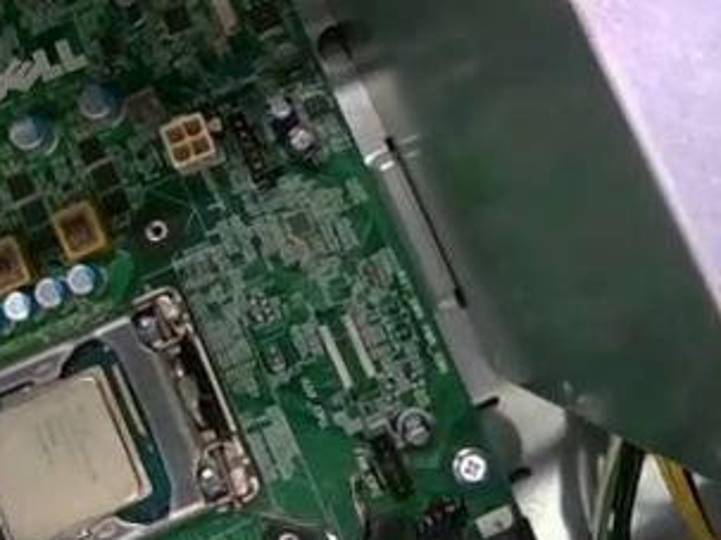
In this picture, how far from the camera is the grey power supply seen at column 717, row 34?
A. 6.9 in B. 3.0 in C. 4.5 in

B.

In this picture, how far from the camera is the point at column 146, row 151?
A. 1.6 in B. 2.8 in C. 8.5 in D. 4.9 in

C.

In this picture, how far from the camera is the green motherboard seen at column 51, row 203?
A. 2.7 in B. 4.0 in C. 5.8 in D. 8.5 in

D.

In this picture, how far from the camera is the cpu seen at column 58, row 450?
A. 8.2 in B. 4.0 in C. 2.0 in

A.

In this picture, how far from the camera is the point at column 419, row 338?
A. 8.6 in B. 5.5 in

A.

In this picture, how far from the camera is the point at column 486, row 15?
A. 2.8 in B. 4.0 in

B.

